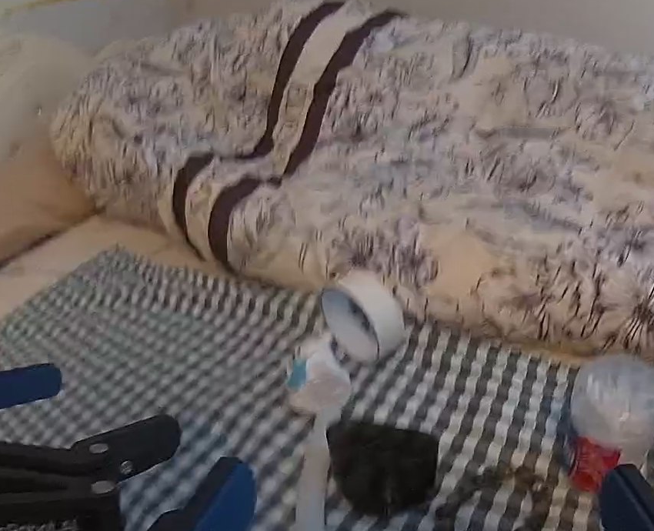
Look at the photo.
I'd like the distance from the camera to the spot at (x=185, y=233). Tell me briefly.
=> Approximately 0.628 m.
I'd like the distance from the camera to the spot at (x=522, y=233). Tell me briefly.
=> Approximately 0.419 m.
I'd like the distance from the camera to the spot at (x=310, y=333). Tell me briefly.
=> Approximately 0.470 m.
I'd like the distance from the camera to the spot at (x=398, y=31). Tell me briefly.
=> Approximately 0.781 m.
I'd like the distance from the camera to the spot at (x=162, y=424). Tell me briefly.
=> Approximately 0.173 m.
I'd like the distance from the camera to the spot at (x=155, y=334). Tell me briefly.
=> Approximately 0.499 m.
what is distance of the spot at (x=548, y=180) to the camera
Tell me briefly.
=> It's about 0.495 m away.
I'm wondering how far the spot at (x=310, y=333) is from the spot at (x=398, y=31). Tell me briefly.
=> ~0.594 m
